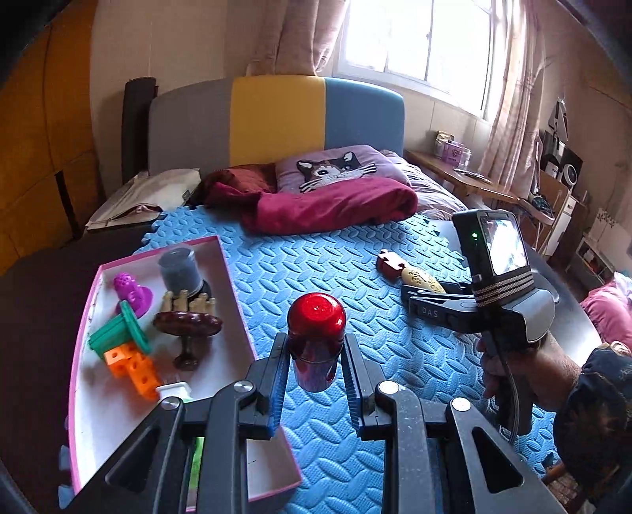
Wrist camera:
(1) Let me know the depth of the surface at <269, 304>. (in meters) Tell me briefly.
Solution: The surface at <269, 304> is at a depth of 0.266 metres.
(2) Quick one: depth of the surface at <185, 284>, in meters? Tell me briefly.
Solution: The surface at <185, 284> appears at a camera distance of 0.218 metres.
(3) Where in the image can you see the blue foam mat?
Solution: <336, 252>
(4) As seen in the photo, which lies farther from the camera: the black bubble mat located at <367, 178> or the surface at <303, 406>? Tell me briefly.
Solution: I can't find the black bubble mat in this picture.
